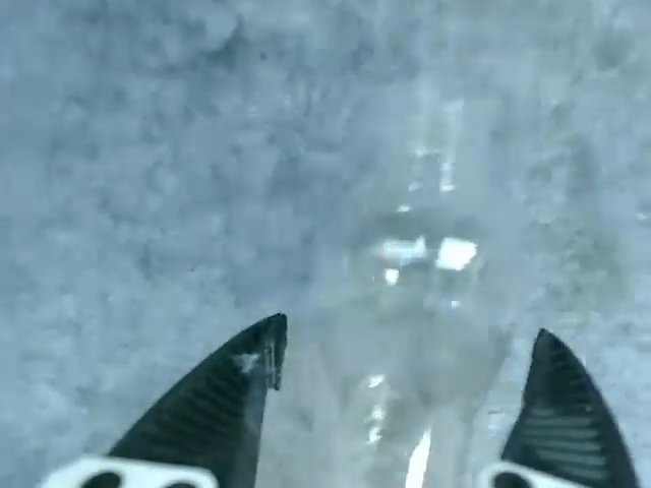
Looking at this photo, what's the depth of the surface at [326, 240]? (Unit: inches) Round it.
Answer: I'd estimate 5 inches.
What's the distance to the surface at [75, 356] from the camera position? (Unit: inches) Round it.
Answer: I'd estimate 5 inches.
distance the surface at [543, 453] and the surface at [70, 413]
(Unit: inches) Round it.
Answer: Estimated: 5 inches.
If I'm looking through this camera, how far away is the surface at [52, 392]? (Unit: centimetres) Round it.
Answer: 14 centimetres from the camera.
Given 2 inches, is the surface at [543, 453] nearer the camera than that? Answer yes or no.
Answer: No
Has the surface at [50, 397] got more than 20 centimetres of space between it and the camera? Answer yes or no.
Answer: No
